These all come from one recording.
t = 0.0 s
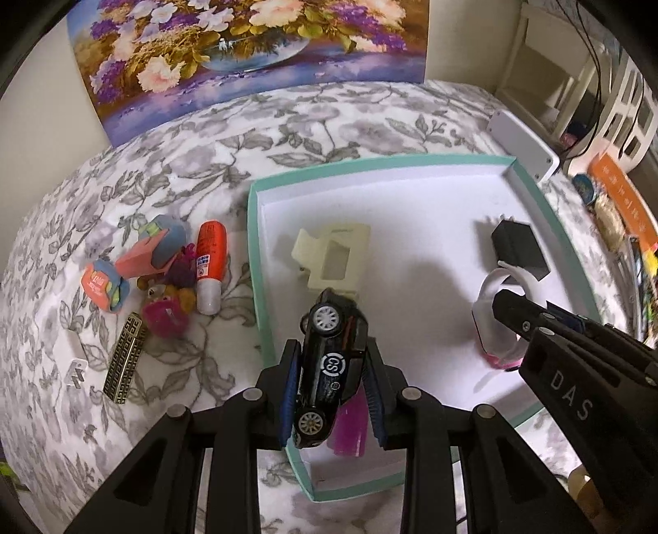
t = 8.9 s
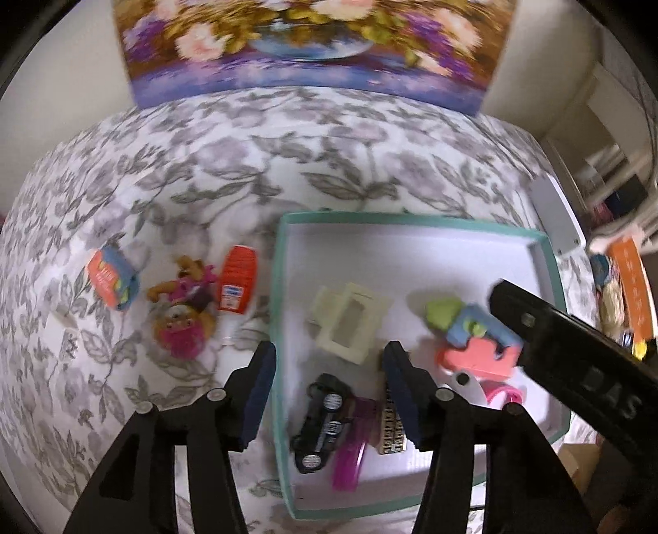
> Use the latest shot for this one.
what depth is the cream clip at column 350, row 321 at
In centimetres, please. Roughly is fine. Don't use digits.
Seventeen centimetres.
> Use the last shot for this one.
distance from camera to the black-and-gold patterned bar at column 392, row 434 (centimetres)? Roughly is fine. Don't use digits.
Fifteen centimetres.
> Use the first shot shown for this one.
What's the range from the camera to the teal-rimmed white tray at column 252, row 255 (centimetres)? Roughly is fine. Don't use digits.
Sixteen centimetres.
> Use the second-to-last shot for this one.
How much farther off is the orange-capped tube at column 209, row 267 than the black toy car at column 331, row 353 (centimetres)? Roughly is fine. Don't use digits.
Seven centimetres.
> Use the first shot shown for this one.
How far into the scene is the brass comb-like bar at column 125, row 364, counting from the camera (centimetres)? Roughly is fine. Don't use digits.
Fifteen centimetres.
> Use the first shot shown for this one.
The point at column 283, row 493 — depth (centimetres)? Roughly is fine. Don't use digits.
Thirteen centimetres.
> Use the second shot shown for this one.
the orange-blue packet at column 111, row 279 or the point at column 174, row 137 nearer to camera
The orange-blue packet at column 111, row 279.
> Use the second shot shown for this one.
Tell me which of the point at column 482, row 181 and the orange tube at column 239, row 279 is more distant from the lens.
The point at column 482, row 181.
